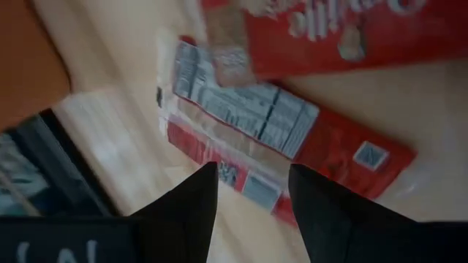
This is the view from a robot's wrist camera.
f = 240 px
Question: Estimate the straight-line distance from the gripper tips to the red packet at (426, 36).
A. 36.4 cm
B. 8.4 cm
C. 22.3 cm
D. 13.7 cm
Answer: B.

